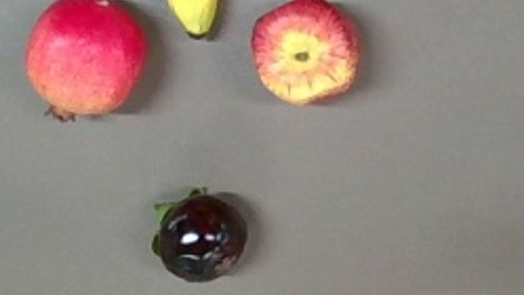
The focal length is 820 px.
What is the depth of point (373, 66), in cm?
57.1
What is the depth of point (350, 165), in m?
0.583
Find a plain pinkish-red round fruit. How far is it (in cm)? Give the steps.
Pixel: (87, 43)
Endpoints: (26, 56), (146, 56)
Size in the image = 146 - 26 = 120 px
Physical size ≈ 7.4 cm
Distance = focal length × physical size / size in the image = 820 × 7.4 / 120 = 50.6 cm
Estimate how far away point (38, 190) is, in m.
0.596
